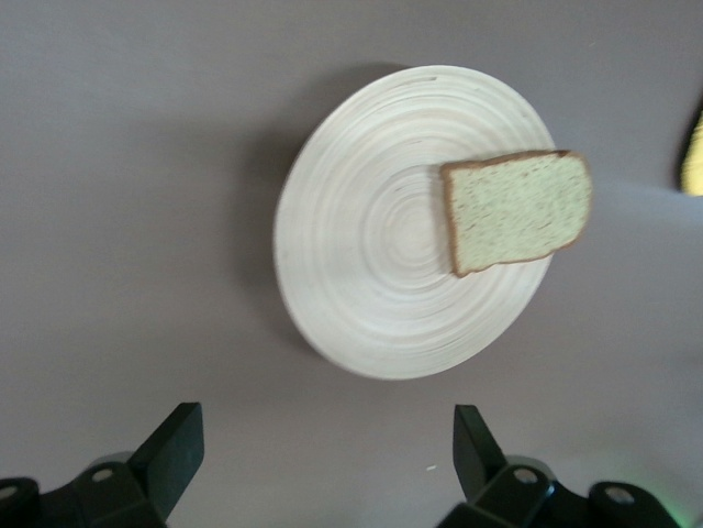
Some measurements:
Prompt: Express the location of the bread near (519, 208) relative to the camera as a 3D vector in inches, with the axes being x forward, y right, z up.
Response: (16.6, 6.4, 2.4)

